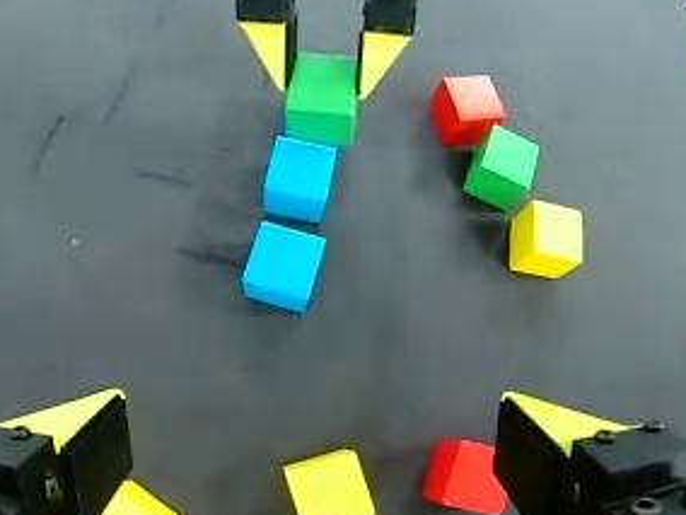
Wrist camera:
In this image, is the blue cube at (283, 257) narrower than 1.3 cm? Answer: no
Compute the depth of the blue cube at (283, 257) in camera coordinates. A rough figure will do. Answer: approx. 23 cm
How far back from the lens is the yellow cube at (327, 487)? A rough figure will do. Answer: approx. 19 cm
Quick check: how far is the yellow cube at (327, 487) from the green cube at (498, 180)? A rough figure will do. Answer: approx. 17 cm
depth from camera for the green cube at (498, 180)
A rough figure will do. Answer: approx. 26 cm
